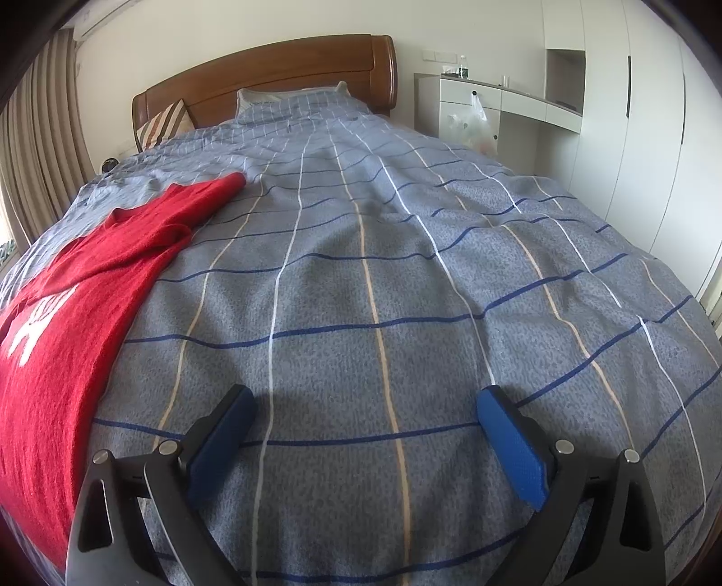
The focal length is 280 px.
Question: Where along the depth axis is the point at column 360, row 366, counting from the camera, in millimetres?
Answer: 104 millimetres

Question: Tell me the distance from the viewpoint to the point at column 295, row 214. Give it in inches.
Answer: 8.4 inches

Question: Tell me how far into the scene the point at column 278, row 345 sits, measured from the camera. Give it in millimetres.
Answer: 111 millimetres

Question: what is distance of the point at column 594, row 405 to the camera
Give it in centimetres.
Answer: 7.4 centimetres

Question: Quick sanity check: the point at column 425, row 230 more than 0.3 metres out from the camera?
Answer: no

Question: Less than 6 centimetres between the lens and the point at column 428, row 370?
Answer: no

